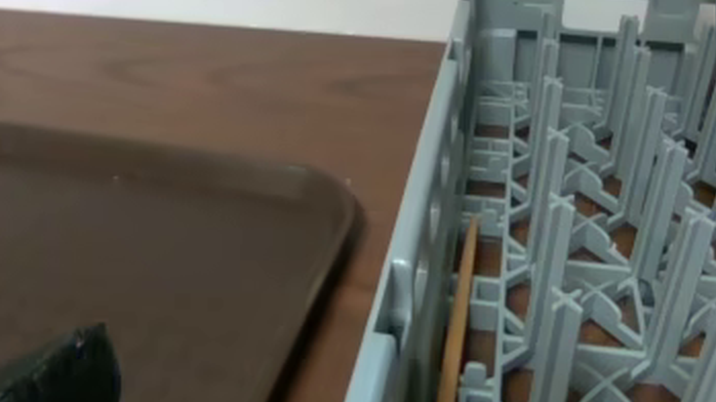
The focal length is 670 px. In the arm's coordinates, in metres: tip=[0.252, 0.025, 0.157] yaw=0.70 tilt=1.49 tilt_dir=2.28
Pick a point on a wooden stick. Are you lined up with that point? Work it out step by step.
Wooden stick: at (448, 364)
Going straight down, the gripper lands: below the picture
Offset right in the picture ≈ 0.007 m
Offset up in the picture ≈ 0.130 m
Picture right, in the arm's axes = (cos(yaw), sin(yaw)) = (cos(0.70), sin(0.70)) = (0.765, 0.644)
Picture up, in the arm's axes = (-sin(yaw), cos(yaw)) = (-0.644, 0.765)
Move = offset right × picture right + offset up × picture up = 0.007 × (0.765, 0.644) + 0.130 × (-0.644, 0.765) = (-0.078, 0.104) m
New position = tip + move = (0.252, 0.025) + (-0.078, 0.104) = (0.174, 0.129) m
Distance to move = √((-0.078)² + 0.104²) = 0.130 m
Lined up (within 0.02 m)? 0.130 ≥ 0.02, so no
